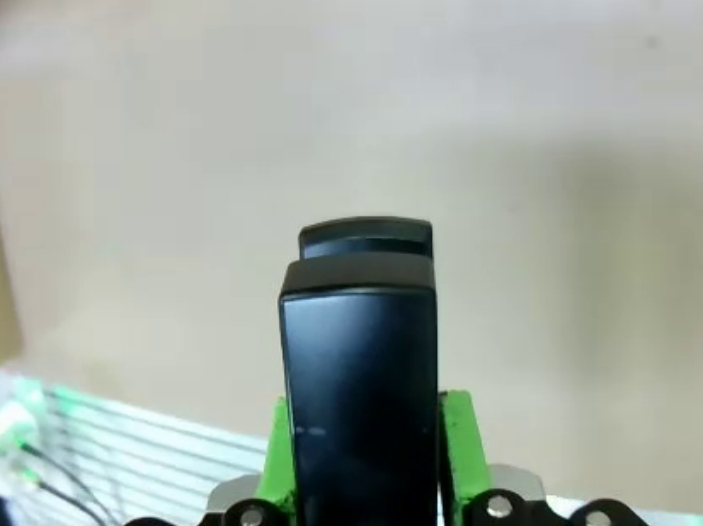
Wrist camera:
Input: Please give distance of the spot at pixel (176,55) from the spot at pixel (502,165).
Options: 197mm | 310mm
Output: 197mm
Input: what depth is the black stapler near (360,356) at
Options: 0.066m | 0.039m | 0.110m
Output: 0.110m
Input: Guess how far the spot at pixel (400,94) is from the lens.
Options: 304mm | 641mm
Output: 304mm
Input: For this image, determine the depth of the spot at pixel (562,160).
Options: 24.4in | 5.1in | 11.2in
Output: 11.2in
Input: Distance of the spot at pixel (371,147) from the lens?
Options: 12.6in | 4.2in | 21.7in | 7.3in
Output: 12.6in
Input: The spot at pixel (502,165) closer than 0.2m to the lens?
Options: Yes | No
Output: No
